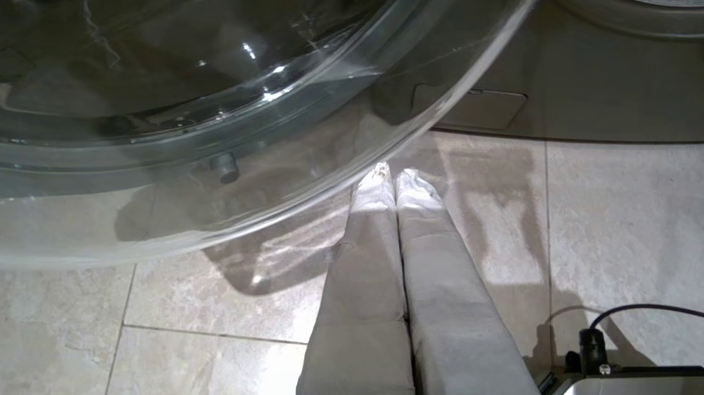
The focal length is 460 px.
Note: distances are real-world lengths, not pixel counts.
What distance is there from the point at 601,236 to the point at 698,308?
18.7cm

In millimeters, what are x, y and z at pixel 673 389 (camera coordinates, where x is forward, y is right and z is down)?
(447, 323, 193)

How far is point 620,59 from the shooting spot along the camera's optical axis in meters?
0.603

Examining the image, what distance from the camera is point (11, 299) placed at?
718 millimetres

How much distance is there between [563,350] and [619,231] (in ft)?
0.761

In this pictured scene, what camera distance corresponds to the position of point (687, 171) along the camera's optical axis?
816 millimetres

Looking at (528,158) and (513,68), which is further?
(528,158)

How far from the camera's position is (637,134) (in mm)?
792

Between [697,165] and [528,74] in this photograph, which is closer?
[528,74]

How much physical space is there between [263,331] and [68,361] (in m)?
0.302

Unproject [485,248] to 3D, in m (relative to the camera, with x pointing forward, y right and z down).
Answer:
(0.764, 0.223, 0.086)

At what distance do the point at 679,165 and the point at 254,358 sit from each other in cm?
81.2

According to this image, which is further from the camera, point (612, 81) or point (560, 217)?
point (560, 217)

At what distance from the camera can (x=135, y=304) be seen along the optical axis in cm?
72.0

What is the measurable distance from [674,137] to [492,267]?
0.405 meters

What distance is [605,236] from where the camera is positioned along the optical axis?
77.4 cm

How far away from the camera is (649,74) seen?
24.79 inches

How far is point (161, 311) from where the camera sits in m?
0.716

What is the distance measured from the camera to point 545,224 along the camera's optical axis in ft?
2.560

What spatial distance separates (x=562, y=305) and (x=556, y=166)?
0.810 feet

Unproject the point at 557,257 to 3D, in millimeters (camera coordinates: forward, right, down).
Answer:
(761, 343, 101)
